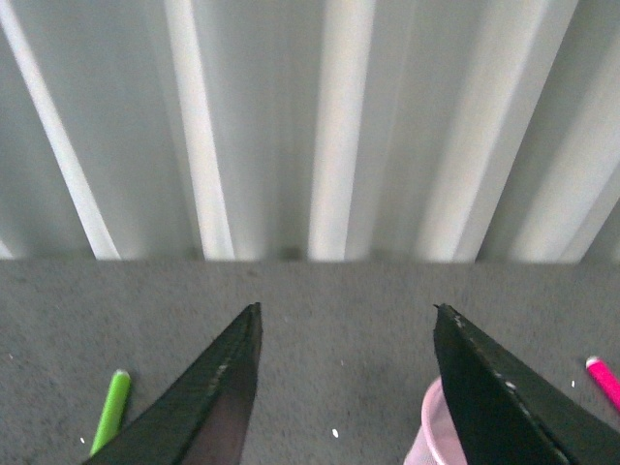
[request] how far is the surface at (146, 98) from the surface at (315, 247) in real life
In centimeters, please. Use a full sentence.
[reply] The 3D distance between the surface at (315, 247) and the surface at (146, 98) comes to 27.2 cm.
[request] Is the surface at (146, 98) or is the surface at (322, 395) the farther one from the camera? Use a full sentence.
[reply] Of the surface at (146, 98) and the surface at (322, 395), the one farther from the camera is the surface at (146, 98).
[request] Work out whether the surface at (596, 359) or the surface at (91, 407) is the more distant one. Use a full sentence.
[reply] Comparing the surface at (596, 359) with the surface at (91, 407), the object at greater depth is the surface at (596, 359).
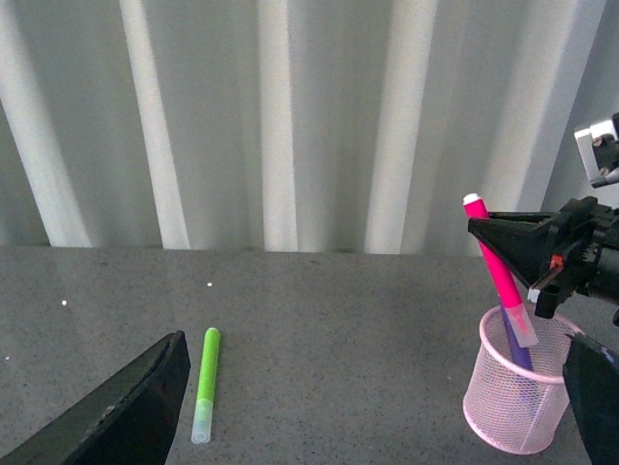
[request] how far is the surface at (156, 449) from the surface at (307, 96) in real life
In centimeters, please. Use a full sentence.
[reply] The 3D distance between the surface at (307, 96) and the surface at (156, 449) comes to 51.0 cm.
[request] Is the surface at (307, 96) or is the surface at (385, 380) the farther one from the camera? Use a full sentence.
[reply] Of the surface at (307, 96) and the surface at (385, 380), the one farther from the camera is the surface at (307, 96).
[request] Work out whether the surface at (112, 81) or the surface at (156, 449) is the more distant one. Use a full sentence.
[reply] Comparing the surface at (112, 81) with the surface at (156, 449), the object at greater depth is the surface at (112, 81).
